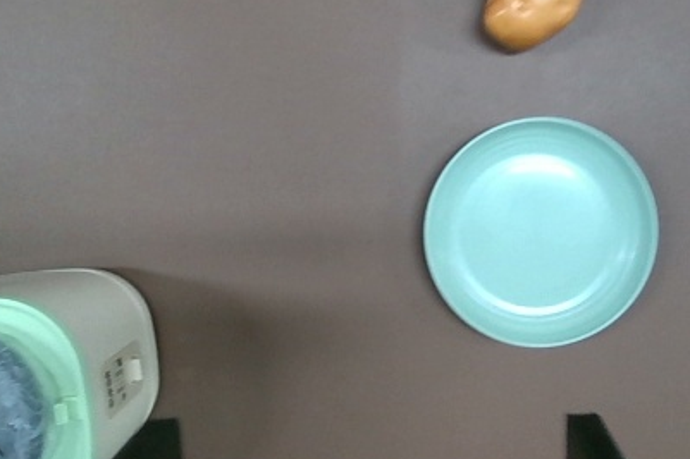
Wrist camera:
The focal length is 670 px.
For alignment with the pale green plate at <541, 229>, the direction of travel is right.
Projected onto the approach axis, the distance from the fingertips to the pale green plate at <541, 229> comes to forty-three centimetres.
